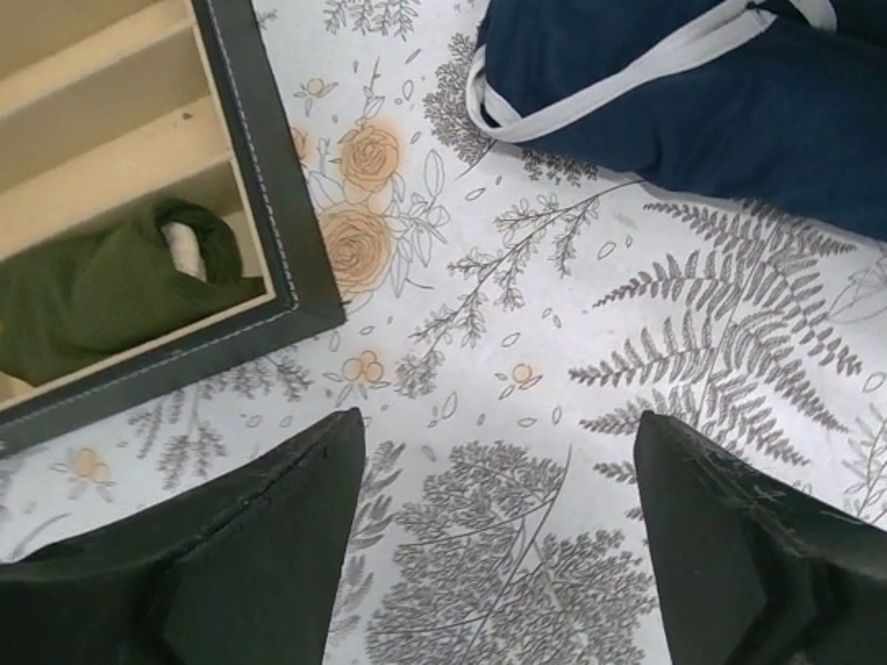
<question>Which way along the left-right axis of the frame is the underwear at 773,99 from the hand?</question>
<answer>Right.</answer>
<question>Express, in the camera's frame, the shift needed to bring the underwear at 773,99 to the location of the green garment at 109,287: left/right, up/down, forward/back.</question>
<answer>Left by 0.240 m, then down by 0.067 m, then forward by 0.005 m.</answer>
